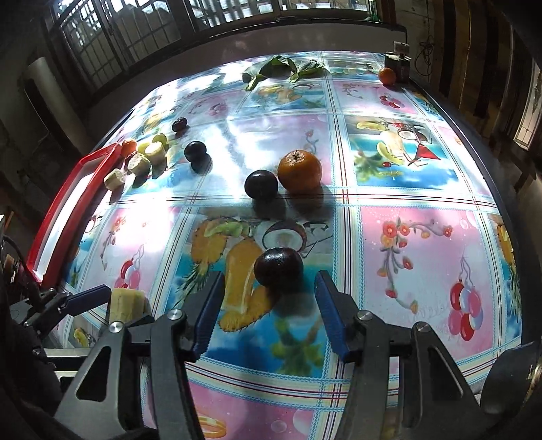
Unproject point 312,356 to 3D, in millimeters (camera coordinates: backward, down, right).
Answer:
(-106, 82, 27)

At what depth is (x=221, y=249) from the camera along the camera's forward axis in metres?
0.164

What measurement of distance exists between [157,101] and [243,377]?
2.212 ft

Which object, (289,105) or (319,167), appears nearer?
(319,167)

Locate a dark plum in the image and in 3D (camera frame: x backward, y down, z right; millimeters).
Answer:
[278,269], at (-122, 28, 6)

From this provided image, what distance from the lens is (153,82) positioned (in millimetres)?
1110

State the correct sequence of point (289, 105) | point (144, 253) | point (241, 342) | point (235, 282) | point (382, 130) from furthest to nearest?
point (289, 105)
point (382, 130)
point (144, 253)
point (235, 282)
point (241, 342)

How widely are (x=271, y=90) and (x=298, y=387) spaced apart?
1.357 feet

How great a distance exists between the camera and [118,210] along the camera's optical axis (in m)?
0.229

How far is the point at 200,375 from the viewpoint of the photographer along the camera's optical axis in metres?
0.109

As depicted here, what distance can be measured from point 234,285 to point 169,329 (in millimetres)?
80

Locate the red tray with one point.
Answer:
(68, 202)

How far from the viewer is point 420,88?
25.7 centimetres

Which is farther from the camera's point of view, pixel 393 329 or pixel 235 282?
pixel 235 282

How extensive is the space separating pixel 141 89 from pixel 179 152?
1.553m

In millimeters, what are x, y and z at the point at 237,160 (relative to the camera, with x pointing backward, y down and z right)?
(-221, -69, -34)

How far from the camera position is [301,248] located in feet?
0.494

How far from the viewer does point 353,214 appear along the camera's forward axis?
15.5 cm

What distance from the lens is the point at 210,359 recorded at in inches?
4.54
